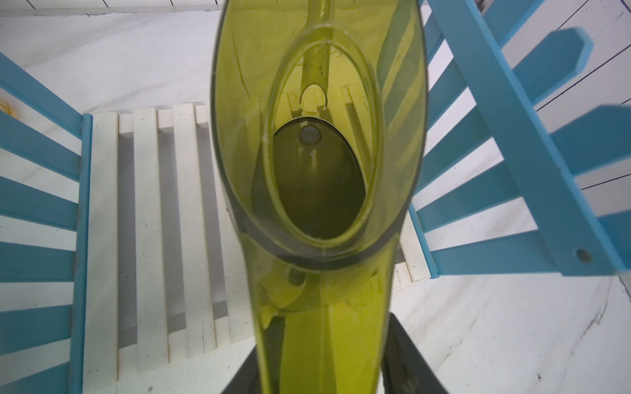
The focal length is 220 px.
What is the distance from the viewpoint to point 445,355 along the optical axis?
0.641ft

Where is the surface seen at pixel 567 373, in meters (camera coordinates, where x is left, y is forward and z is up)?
(-0.230, 0.205, -0.155)

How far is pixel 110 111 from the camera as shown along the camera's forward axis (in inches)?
8.21

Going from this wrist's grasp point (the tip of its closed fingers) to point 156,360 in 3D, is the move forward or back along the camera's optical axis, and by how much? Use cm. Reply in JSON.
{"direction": "forward", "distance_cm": 5.9}

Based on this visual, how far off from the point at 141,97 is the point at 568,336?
0.477 m

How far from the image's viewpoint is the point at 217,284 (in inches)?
7.09

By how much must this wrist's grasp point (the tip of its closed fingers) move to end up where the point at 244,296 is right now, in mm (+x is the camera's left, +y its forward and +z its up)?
(61, 80, -25)

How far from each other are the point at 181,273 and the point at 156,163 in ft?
0.303

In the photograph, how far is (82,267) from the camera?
0.163 meters

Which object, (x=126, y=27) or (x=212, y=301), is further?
(x=126, y=27)

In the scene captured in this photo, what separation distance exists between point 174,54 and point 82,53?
0.284ft

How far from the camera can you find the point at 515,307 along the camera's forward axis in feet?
0.706

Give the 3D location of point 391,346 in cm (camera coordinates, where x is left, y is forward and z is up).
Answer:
(-2.3, 7.3, -4.6)

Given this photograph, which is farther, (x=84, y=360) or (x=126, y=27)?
(x=126, y=27)

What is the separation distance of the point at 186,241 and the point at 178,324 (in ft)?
0.188

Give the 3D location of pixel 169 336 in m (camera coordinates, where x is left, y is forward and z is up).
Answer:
(0.111, 0.161, -0.096)

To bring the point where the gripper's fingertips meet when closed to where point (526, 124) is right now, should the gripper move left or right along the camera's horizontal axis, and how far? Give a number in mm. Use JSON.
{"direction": "right", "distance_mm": 92}

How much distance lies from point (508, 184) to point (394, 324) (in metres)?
0.095

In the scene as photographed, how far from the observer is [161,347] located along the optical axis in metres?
0.158

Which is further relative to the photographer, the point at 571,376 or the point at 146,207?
the point at 571,376

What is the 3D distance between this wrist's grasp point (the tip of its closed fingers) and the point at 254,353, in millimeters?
34

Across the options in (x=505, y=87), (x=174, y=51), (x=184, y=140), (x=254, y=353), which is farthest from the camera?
(x=174, y=51)

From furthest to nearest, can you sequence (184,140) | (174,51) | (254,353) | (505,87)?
(174,51) → (184,140) → (505,87) → (254,353)

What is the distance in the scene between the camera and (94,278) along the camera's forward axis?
16.4 centimetres

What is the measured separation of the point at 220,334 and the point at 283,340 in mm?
148

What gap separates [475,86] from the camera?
118mm

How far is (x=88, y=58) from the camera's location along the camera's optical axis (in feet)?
0.739
